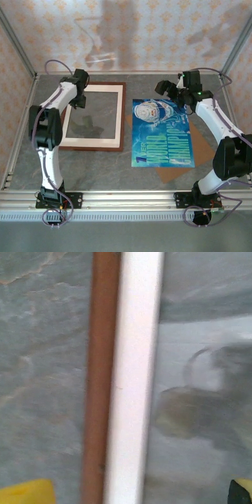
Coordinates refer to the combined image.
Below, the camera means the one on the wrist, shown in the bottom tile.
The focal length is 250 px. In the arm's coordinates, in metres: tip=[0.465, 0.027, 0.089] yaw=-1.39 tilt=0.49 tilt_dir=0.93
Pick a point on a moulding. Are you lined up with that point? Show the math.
Moulding: pixel (101, 372)
Spot straight below the gripper: (178, 442)
Offset right in the image ~ -0.051 m
Offset up in the image ~ 0.045 m
Image right, in the arm's axes = (cos(yaw), sin(yaw)) = (cos(-1.39), sin(-1.39)) = (0.180, -0.984)
Image up, in the arm's axes = (-sin(yaw), cos(yaw)) = (0.984, 0.180)
Move = offset right * image right + offset up * image up = -0.051 * (0.180, -0.984) + 0.045 * (0.984, 0.180) = (0.035, 0.058) m
Goal = tip + move = (0.465, 0.027) + (0.035, 0.058) = (0.500, 0.085) m
Length of the move = sqrt(0.035**2 + 0.058**2) = 0.068 m
Lined up (within 0.02 m)? 0.068 >= 0.02, so no
